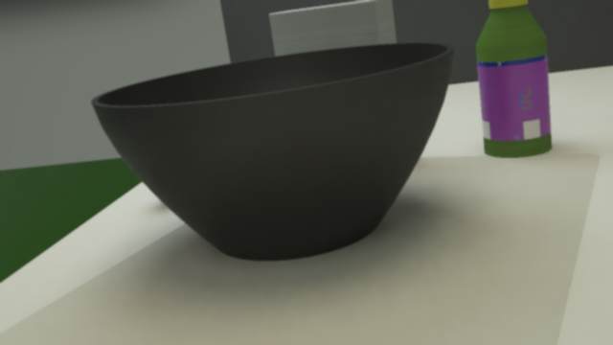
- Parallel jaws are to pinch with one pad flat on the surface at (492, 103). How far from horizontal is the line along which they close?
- ~0 deg
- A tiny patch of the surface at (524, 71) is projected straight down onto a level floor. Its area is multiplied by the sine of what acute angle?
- ~0 deg
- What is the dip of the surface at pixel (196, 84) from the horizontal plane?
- ~80 deg
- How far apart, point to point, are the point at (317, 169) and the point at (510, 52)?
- ~0.26 m
